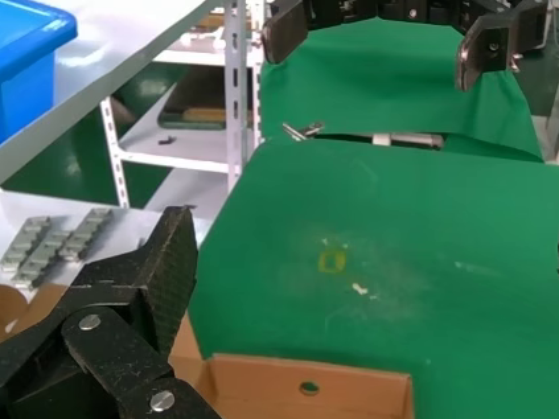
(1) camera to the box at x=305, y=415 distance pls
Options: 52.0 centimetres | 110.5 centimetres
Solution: 52.0 centimetres
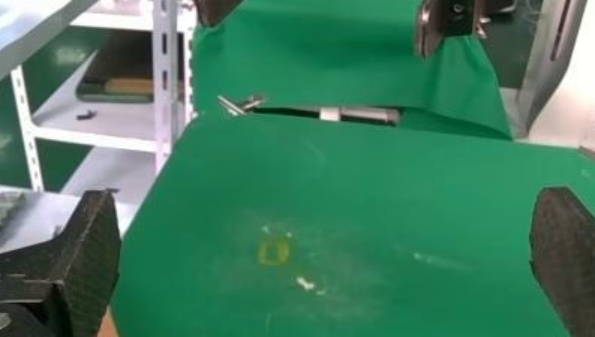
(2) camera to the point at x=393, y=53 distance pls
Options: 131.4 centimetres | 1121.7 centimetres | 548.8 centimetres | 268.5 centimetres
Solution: 131.4 centimetres
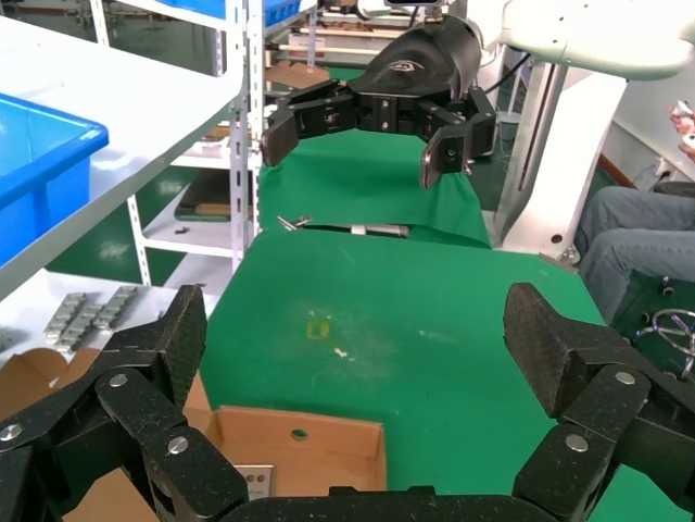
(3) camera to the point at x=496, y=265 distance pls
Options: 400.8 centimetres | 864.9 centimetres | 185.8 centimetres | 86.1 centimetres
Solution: 86.1 centimetres
